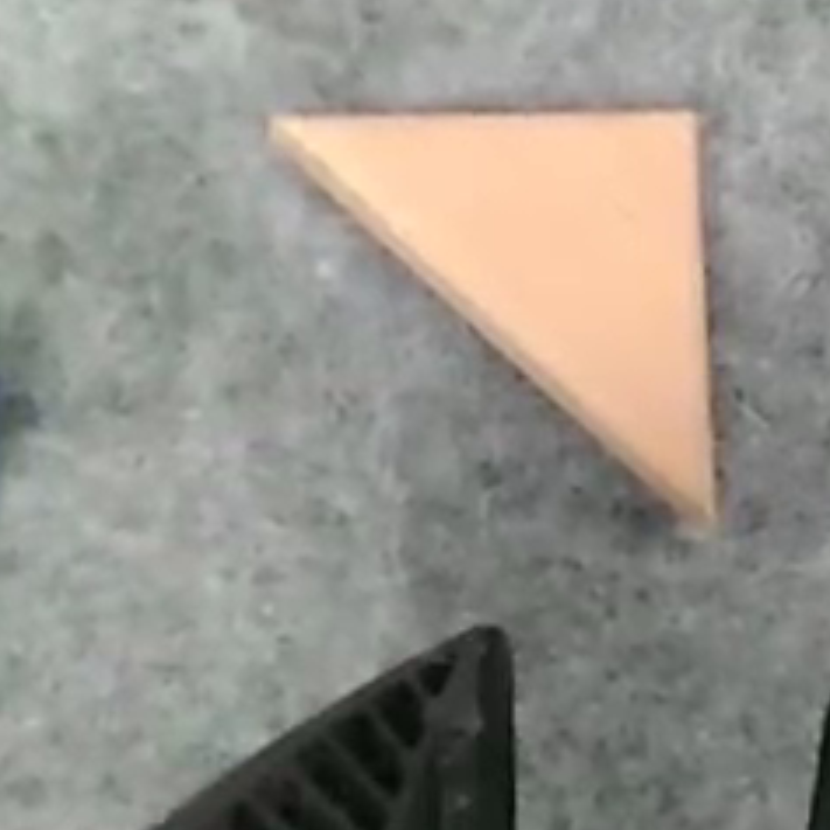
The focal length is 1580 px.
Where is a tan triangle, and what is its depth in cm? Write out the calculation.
Position in the image: (555, 274)
Endpoints: (483, 333), (689, 109)
Size in the image = √((689 − 483)² + (333 − 109)²) = 304 px
Physical size ≈ 2.5 cm
Depth = focal length × physical size ÷ size in the image = 1580 × 2.5 ÷ 304 = 13.0 cm
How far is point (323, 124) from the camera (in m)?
0.12
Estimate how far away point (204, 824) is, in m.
0.10
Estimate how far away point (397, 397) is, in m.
0.13
